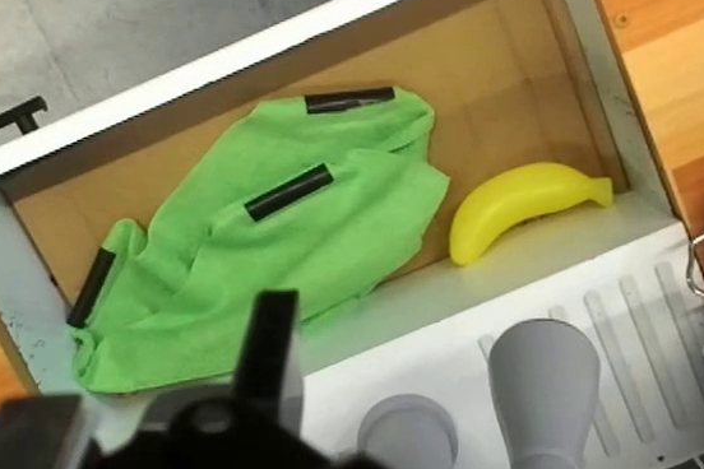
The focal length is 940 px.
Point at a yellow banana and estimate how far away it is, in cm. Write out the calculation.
Pixel: (546, 187)
Opposite edges: (451, 232), (586, 176)
Apparent size = √((586 − 451)² + (232 − 176)²) = 146 px
Physical size ≈ 8.0 cm
Distance from the camera = focal length × physical size ÷ apparent size = 940 × 8.0 ÷ 146 = 51.5 cm
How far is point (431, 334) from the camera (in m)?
0.459
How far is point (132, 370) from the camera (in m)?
0.523
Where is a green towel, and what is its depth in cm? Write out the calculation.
Pixel: (217, 251)
Opposite edges: (79, 382), (429, 107)
Apparent size = √((429 − 79)² + (382 − 107)²) = 445 px
Physical size ≈ 24.8 cm
Distance from the camera = focal length × physical size ÷ apparent size = 940 × 24.8 ÷ 445 = 52.4 cm
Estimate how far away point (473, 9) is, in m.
0.506
